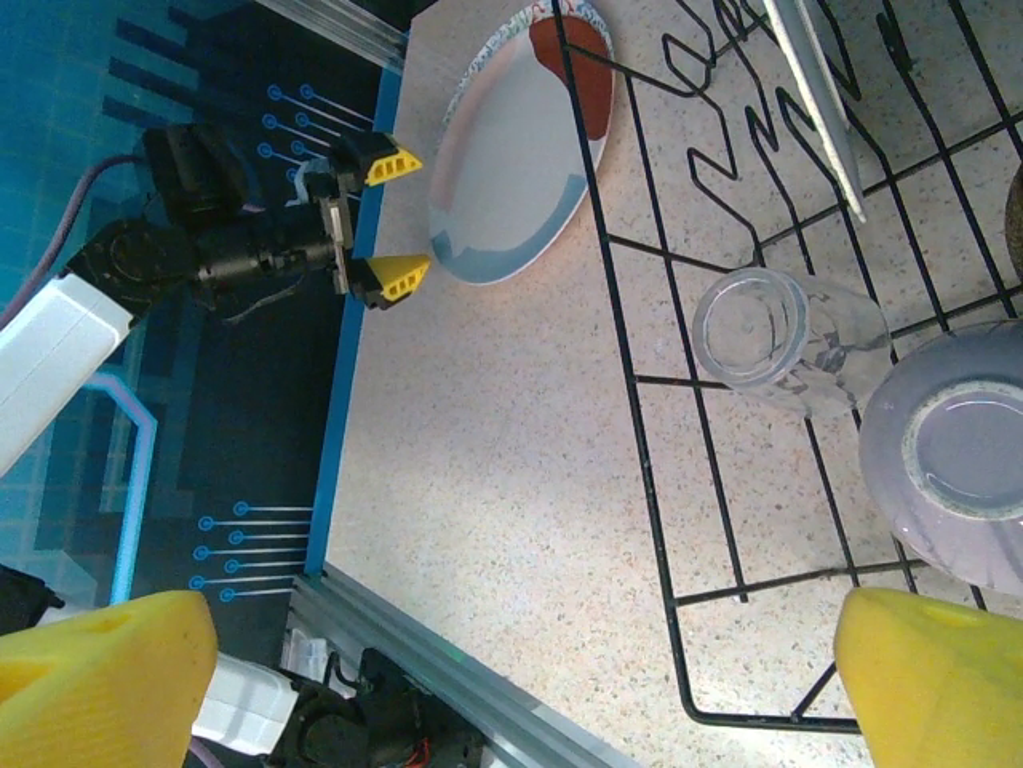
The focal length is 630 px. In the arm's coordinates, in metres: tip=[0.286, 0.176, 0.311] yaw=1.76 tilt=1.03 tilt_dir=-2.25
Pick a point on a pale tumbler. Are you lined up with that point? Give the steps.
Pale tumbler: at (784, 336)
Going straight down, the gripper lands at: (954, 574)
Gap right in the image ~ -0.041 m
Gap up in the image ~ 0.101 m
Image right, in the arm's axes = (cos(yaw), sin(yaw)) = (cos(1.76), sin(1.76)) = (-0.188, 0.982)
Image up, in the arm's axes = (-sin(yaw), cos(yaw)) = (-0.982, -0.188)
Move = gap right * image right + gap up * image up = -0.041 * (-0.188, 0.982) + 0.101 * (-0.982, -0.188) = (-0.091, -0.059) m
New position = tip + move = (0.286, 0.176) + (-0.091, -0.059) = (0.195, 0.117) m
Distance to move = sqrt((-0.091)**2 + (-0.059)**2) = 0.108 m
Lined up (within 0.02 m)? 0.108 >= 0.02, so no
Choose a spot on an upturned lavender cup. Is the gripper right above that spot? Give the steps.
Upturned lavender cup: at (959, 464)
Going straight down, the gripper lands at: (954, 574)
Gap right in the image ~ 0.014 m
Gap up in the image ~ 0.040 m
Image right, in the arm's axes = (cos(yaw), sin(yaw)) = (cos(1.76), sin(1.76)) = (-0.188, 0.982)
Image up, in the arm's axes = (-sin(yaw), cos(yaw)) = (-0.982, -0.188)
Move = gap right * image right + gap up * image up = 0.014 * (-0.188, 0.982) + 0.040 * (-0.982, -0.188) = (-0.042, 0.006) m
New position = tip + move = (0.286, 0.176) + (-0.042, 0.006) = (0.244, 0.182) m
Distance to move = sqrt((-0.042)**2 + 0.006**2) = 0.042 m
Lined up (within 0.02 m)? 0.042 >= 0.02, so no
